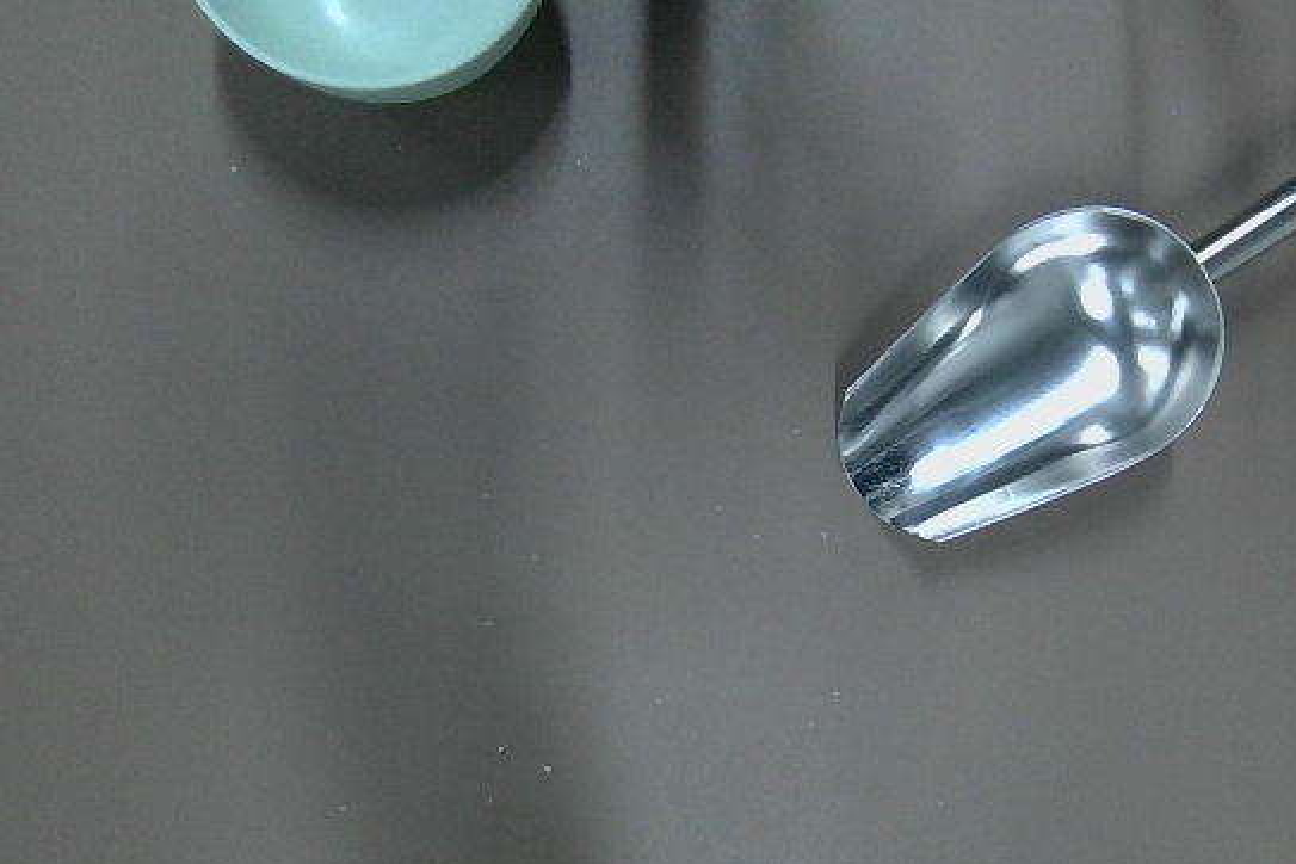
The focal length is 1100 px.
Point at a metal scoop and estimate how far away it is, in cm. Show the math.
Pixel: (1068, 356)
Edge pixels: (1088, 208), (1194, 419)
Span in pixels = √((1194 − 1088)² + (419 − 208)²) = 236 px
Physical span ≈ 8.8 cm
Distance = focal length × physical span / span in pixels = 1100 × 8.8 / 236 = 41.0 cm
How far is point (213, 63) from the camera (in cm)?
42.7
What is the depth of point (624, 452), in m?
0.435
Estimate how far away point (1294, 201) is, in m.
0.407
